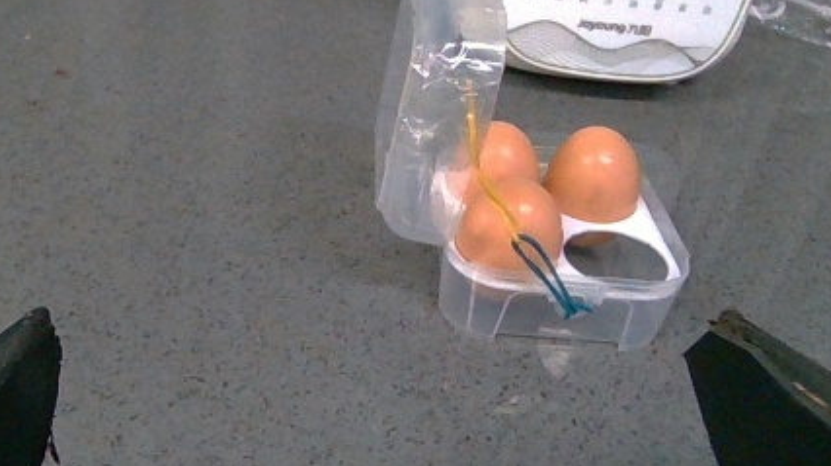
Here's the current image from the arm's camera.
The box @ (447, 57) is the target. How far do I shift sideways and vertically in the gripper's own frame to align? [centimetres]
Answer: 3.9 centimetres to the right, 2.8 centimetres down.
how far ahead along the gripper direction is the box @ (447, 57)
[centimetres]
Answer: Approx. 17.0 centimetres.
